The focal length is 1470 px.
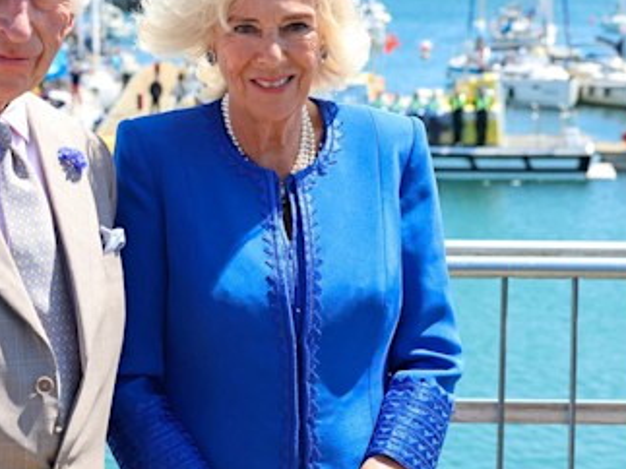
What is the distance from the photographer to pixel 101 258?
236 centimetres

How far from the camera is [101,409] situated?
2350 millimetres

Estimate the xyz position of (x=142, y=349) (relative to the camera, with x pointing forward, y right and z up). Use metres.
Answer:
(2.56, -0.30, -0.20)

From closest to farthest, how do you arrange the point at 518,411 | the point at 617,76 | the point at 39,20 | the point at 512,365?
1. the point at 39,20
2. the point at 518,411
3. the point at 512,365
4. the point at 617,76

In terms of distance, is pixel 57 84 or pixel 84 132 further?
pixel 57 84

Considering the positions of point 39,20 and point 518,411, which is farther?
point 518,411

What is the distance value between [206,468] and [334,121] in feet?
2.25

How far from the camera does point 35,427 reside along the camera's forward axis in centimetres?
220

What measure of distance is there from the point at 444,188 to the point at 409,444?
2944cm

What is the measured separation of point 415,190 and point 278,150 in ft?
0.90

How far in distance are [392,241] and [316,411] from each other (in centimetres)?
34

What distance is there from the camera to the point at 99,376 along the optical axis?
7.58 ft

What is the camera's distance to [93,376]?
228 centimetres

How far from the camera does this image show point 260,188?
2652 mm

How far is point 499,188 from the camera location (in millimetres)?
31739

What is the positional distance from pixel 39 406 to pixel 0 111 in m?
0.46

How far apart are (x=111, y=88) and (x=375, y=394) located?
35992 mm

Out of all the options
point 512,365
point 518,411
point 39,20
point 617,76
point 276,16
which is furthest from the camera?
point 617,76

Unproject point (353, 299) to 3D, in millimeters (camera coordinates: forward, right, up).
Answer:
(2611, 72, -115)

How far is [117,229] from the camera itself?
2445 millimetres

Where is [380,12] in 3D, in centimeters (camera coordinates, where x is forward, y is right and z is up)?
(5796, 267, 875)

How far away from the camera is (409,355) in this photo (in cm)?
269
